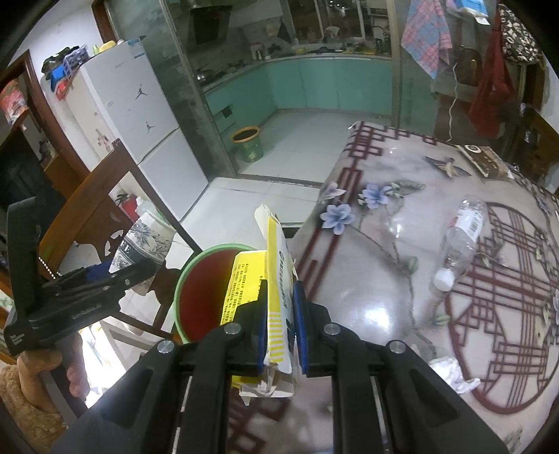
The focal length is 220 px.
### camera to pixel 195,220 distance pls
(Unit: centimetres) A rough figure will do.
Pixel 195,220 has a depth from the camera of 157 cm.

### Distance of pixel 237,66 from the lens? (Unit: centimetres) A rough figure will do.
From the viewpoint of this photo, pixel 237,66 is 183 cm away.

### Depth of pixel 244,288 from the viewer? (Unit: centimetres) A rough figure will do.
Along the camera's viewing axis, pixel 244,288 is 14 cm out.

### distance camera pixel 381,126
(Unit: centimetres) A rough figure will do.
The distance from the camera to pixel 381,126 is 51 cm.

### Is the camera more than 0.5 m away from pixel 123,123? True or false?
true

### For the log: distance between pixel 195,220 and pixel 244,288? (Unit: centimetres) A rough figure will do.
distance from pixel 195,220 to pixel 244,288 is roughly 157 cm

